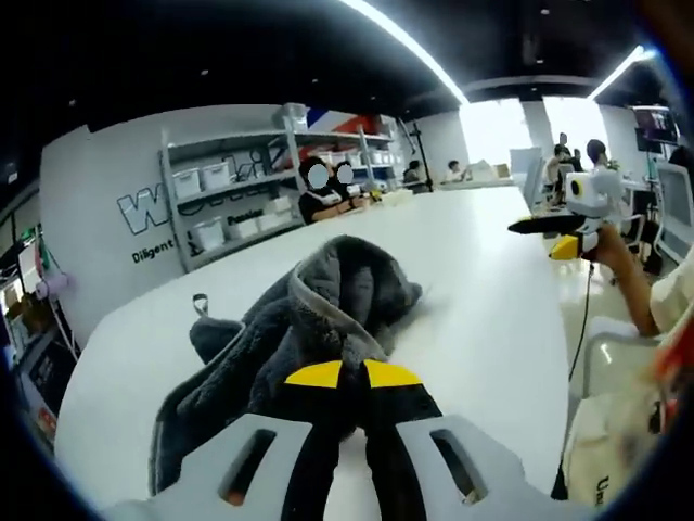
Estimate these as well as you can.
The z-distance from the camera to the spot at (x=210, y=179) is 181.1 centimetres.
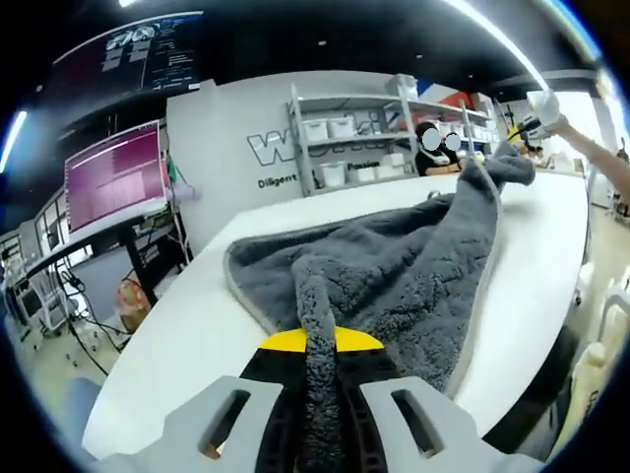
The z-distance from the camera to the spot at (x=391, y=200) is 58.4 centimetres.
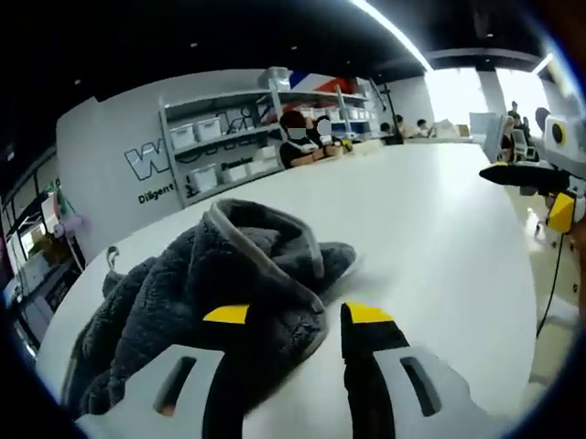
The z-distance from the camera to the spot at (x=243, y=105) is 265.2 centimetres.
